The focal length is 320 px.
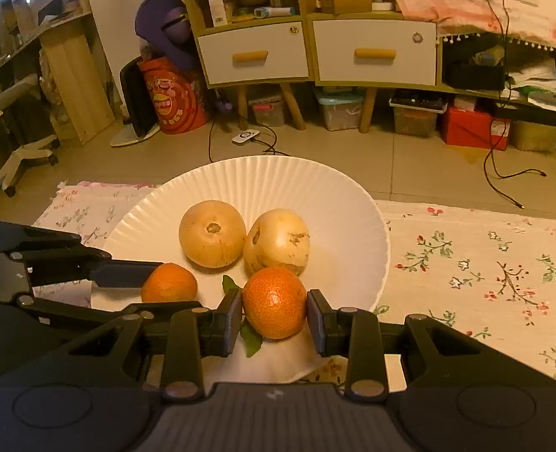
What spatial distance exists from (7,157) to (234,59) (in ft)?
5.121

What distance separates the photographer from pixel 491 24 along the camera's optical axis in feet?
1.918

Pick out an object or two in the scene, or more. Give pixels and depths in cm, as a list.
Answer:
- leafy orange (274,302): 14.0 cm
- floral table (510,275): 18.8 cm

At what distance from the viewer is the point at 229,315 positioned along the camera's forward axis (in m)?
0.109

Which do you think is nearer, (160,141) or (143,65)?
(143,65)

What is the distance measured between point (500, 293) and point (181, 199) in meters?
0.270

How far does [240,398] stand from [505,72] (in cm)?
103.4

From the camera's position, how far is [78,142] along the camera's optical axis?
1.460 meters

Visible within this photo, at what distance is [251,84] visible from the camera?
3.337ft

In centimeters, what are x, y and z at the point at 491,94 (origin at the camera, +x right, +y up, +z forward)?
(63.0, 38.5, 71.1)

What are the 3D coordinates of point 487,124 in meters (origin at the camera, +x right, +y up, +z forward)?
(0.654, 0.315, 0.786)

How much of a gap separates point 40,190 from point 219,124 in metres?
0.930

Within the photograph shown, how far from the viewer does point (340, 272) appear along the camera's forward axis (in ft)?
0.642

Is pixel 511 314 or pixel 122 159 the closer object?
pixel 511 314

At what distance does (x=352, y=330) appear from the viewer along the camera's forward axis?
0.086 metres

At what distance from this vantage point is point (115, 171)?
1132mm

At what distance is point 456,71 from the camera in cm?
71.8
